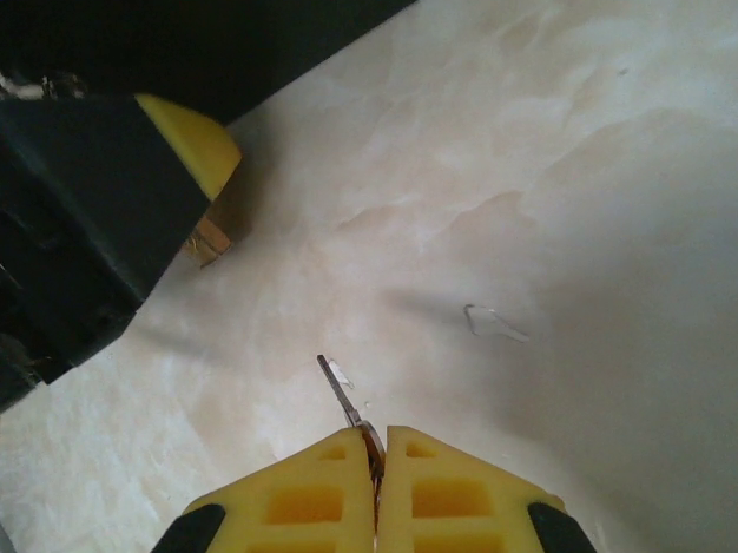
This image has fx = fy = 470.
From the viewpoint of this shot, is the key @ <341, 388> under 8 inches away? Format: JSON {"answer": true}
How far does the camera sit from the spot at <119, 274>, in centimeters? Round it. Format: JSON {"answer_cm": 12}
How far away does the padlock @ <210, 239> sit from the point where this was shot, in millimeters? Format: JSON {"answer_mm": 163}
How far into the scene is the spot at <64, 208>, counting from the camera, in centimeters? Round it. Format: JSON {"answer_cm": 12}
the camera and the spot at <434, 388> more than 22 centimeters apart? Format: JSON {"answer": false}
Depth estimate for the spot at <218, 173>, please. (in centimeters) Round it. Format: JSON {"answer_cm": 15}
